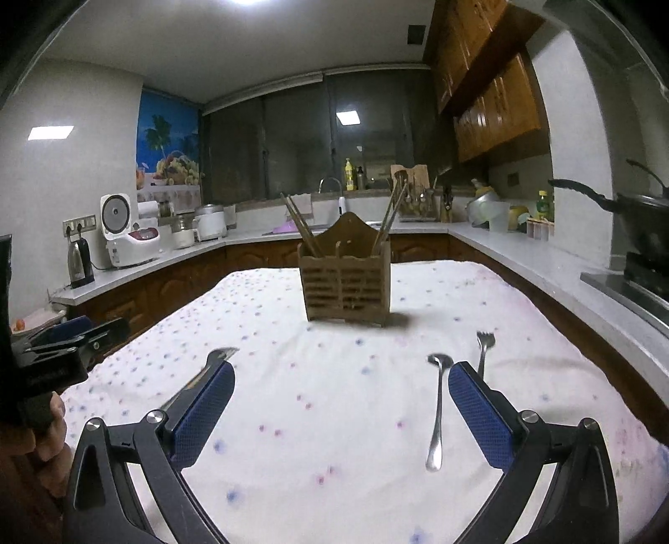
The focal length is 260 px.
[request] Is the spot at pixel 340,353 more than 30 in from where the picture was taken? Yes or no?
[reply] no
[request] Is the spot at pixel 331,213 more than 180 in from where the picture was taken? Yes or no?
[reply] no
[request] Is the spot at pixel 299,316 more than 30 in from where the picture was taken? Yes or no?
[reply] no
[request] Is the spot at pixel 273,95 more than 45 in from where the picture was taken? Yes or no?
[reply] yes
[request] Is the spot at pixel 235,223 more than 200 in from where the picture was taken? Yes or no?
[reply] no
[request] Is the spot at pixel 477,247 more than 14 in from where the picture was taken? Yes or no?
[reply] yes
